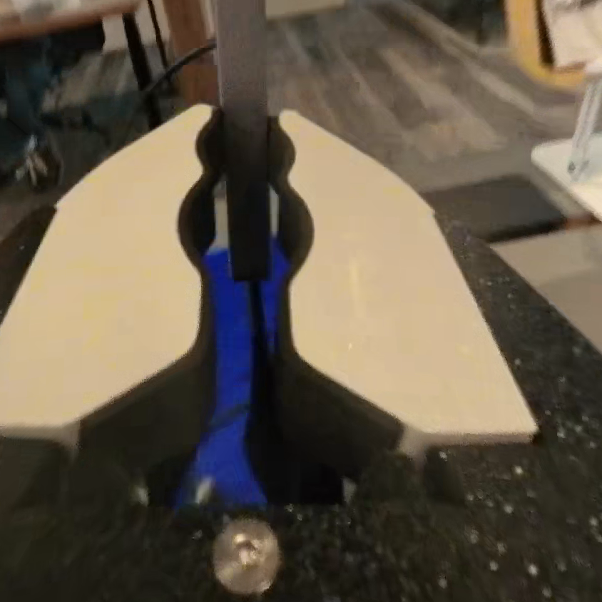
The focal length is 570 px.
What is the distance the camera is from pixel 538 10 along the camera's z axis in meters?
0.486

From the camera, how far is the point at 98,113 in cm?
275.7

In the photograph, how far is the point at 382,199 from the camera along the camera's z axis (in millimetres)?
99

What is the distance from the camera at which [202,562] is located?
56 millimetres

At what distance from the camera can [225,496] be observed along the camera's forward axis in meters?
0.436

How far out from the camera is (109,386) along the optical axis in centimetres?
7.0

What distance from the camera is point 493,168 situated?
27.74 inches

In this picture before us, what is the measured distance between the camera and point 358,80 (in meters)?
2.682

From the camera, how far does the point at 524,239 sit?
0.605m
